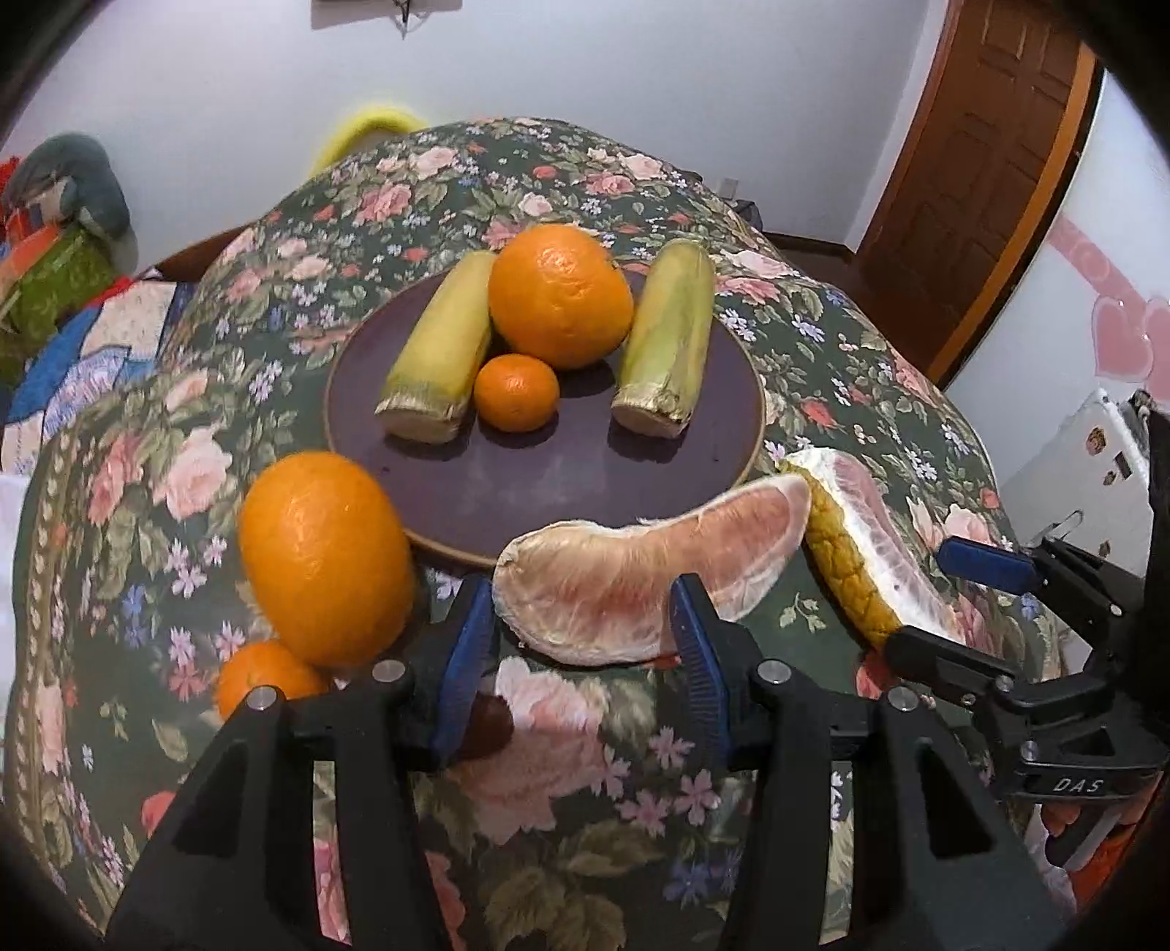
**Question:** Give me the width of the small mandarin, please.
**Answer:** ~3.4cm

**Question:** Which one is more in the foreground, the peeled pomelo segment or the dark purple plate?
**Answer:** the peeled pomelo segment

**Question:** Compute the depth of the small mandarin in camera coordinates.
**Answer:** ~16.7cm

